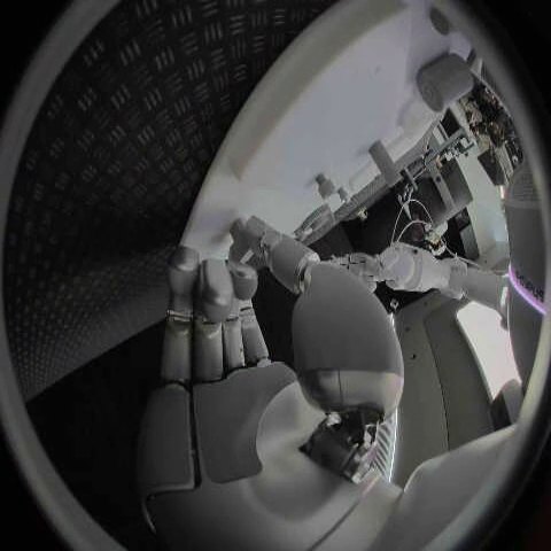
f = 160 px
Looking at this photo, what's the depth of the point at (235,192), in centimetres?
Around 9.5 cm

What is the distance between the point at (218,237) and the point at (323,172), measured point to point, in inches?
Around 3.9 in

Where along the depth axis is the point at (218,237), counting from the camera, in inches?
Around 5.2 in

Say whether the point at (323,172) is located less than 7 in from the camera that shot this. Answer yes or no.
Yes

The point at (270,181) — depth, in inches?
Around 3.3 in

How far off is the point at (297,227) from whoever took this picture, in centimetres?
Around 28.3 cm

